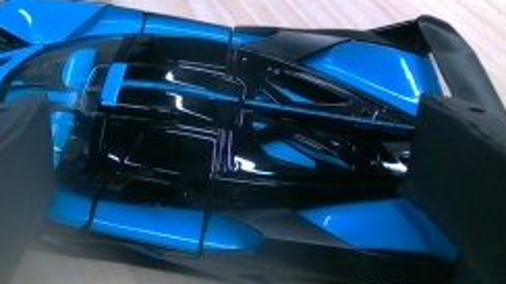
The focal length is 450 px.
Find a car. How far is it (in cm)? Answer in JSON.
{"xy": [231, 129], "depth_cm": 9.8}
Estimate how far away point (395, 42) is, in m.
0.12
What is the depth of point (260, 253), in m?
0.09
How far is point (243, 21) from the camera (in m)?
0.16
